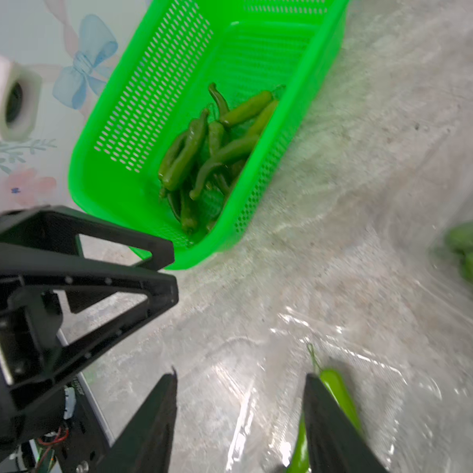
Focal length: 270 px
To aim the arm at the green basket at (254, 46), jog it 1.1 centimeters right and 14.7 centimeters up.
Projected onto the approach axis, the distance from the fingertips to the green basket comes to 40.4 centimeters.
